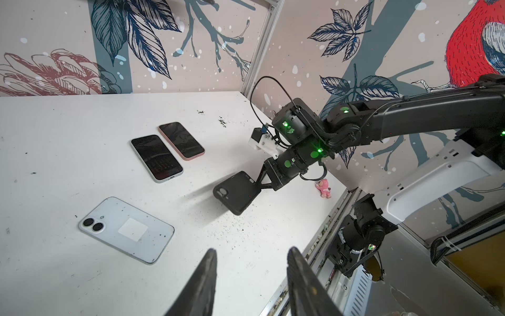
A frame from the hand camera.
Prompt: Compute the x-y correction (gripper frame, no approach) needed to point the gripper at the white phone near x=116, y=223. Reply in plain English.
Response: Move 0.246m left and 0.166m down.

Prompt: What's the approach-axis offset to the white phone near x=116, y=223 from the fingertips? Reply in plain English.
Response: About 0.182m, forward only.

